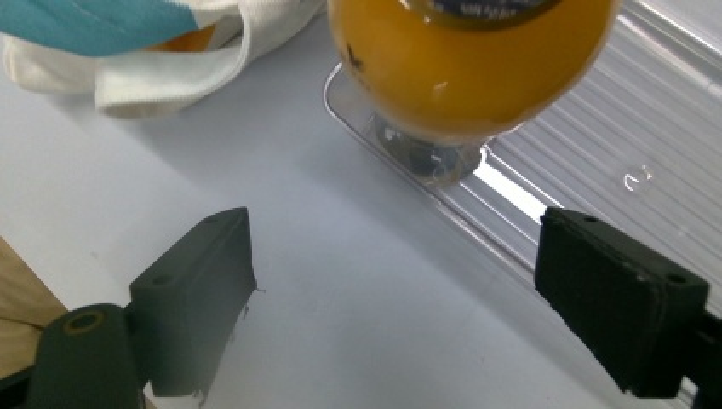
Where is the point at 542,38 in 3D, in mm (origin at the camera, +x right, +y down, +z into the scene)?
(32, -29, 65)

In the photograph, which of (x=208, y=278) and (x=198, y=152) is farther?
(x=198, y=152)

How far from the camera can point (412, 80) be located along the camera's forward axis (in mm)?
73

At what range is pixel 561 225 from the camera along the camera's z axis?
0.290 ft

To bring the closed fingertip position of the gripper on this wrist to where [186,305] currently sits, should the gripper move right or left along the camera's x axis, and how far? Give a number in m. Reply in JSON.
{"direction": "left", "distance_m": 0.040}

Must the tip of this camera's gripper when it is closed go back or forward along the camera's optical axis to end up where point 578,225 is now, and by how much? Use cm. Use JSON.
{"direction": "back", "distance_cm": 2.6}

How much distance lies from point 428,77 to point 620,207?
167mm

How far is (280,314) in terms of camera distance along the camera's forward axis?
0.209m

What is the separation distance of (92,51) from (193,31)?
0.145ft

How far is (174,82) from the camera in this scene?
0.151m

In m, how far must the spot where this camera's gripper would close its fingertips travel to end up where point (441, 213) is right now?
0.093

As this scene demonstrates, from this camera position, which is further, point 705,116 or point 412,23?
point 705,116

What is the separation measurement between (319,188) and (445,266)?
81mm

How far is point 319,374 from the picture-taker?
0.204m

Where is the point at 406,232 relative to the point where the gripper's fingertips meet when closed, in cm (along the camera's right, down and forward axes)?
(1.6, 0.9, 8.8)

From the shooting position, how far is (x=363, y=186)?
20.5 cm

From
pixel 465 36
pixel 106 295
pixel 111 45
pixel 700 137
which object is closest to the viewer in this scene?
pixel 465 36

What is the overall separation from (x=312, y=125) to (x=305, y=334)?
0.118 meters

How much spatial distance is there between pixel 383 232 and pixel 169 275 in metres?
0.143

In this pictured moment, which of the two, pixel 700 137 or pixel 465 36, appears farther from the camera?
pixel 700 137

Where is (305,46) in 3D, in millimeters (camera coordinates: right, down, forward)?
(-32, -91, 214)

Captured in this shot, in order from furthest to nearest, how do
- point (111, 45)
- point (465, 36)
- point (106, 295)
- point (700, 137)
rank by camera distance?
point (106, 295)
point (700, 137)
point (111, 45)
point (465, 36)

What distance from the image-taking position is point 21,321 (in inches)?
13.62

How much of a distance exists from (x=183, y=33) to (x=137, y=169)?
127 mm

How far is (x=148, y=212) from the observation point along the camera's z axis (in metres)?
0.224

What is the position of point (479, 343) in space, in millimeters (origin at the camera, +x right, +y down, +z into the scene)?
(62, 73, 192)

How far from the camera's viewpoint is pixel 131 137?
22.8 centimetres
